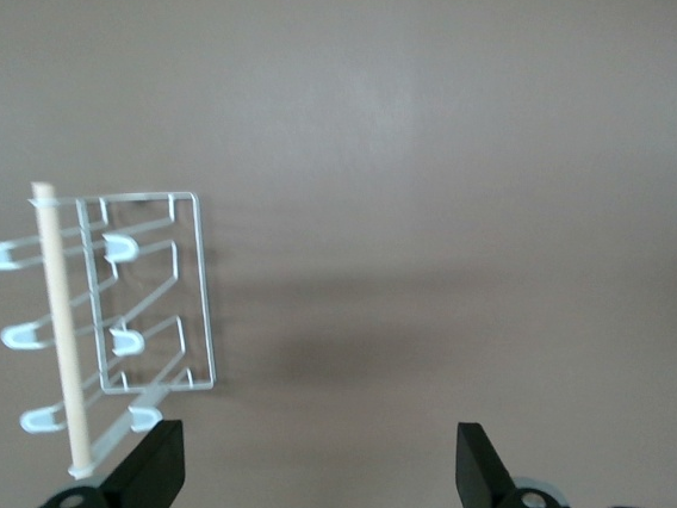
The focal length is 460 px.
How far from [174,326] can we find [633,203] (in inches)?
21.49

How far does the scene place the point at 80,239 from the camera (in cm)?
52.8

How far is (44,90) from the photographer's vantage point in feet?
1.657

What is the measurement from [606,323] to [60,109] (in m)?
0.665

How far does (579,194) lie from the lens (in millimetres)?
510

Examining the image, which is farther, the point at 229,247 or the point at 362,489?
the point at 362,489

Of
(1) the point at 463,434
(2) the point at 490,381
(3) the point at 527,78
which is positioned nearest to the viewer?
(1) the point at 463,434

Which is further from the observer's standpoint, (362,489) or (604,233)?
(362,489)

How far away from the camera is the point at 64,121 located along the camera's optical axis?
1.673 ft

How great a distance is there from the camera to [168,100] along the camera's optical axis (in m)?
0.504

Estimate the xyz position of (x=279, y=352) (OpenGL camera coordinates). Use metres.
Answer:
(-0.069, -0.116, -0.547)

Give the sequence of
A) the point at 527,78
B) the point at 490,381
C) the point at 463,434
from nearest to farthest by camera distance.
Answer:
the point at 463,434 → the point at 527,78 → the point at 490,381

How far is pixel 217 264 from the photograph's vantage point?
53.2 centimetres

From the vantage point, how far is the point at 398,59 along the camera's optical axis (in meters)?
0.492

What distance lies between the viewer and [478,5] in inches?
18.96

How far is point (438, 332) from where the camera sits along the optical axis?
53.9 centimetres

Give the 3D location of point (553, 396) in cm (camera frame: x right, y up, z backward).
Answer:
(26.0, -17.2, -54.8)

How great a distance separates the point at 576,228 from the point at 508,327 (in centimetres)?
13.7

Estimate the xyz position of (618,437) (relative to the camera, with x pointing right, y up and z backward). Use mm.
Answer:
(345, -226, -555)

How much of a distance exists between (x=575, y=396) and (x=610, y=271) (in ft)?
0.516

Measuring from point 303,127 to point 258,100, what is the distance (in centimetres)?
5.6

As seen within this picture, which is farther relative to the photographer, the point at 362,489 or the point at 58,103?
the point at 362,489

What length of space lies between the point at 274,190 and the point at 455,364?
0.961ft
